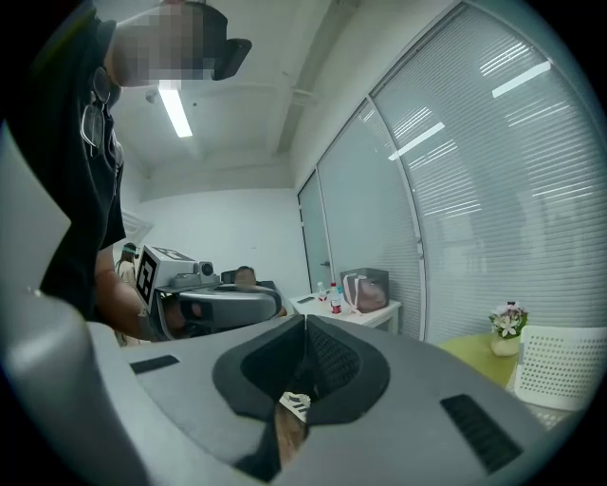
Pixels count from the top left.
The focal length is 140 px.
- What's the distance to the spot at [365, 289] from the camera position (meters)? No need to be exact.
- The depth is 0.9 m.
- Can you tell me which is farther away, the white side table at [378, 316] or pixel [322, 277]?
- Pixel [322, 277], it's more distant.
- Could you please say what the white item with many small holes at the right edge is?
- A chair
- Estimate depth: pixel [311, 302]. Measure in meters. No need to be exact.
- Pixel [311, 302] sits about 1.2 m away.
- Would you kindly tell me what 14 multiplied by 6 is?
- 84
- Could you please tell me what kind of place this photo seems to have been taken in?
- An indoor office-like room
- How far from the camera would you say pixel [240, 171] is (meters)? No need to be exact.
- Close to 2.4 m.
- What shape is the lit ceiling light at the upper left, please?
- A long, thin rectangle
